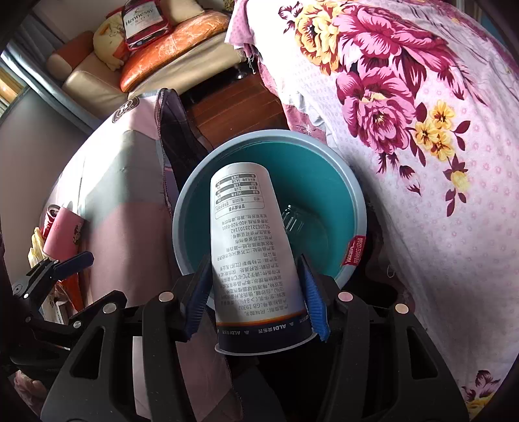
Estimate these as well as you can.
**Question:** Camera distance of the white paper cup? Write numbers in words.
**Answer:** ten centimetres

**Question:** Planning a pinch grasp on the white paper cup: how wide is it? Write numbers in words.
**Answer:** four centimetres

